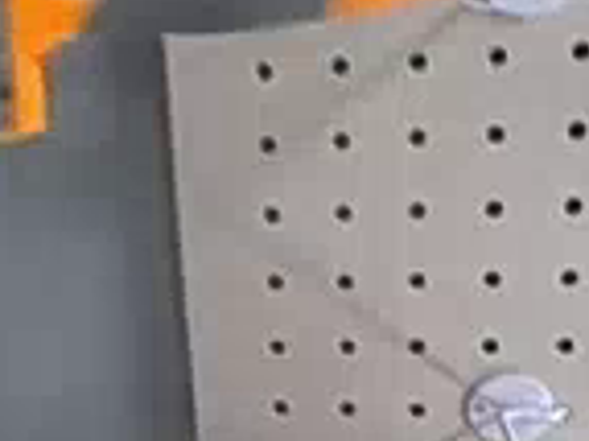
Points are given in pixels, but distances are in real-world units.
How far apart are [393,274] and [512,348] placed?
57 mm

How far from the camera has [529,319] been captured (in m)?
0.378

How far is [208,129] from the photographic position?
14.41 inches

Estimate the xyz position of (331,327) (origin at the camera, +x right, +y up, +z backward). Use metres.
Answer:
(0.014, -0.046, -0.384)

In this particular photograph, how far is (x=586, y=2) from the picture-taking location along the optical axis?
0.347 metres

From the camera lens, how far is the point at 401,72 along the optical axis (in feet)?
1.168

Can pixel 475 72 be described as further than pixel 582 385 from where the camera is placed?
No

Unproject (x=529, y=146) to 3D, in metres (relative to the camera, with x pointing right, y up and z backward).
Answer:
(0.087, 0.028, -0.361)

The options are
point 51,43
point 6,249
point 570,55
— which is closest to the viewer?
point 51,43

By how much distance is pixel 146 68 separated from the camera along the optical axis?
390 millimetres

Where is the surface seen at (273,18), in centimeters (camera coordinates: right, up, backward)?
(-0.8, 6.2, -28.3)

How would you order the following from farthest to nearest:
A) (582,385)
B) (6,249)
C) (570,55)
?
(6,249)
(582,385)
(570,55)

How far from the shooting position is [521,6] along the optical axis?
1.132ft

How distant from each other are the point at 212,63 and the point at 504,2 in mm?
110

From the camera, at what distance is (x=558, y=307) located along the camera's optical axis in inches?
14.79

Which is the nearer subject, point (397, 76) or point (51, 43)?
point (51, 43)

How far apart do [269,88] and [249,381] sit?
0.418 ft

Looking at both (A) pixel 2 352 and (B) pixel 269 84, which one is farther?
(A) pixel 2 352

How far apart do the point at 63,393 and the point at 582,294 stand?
24.2 centimetres

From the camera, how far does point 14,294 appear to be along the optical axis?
422 millimetres

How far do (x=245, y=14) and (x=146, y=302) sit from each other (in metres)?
0.179

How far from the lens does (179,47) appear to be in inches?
14.12

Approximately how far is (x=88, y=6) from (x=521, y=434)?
0.815 ft
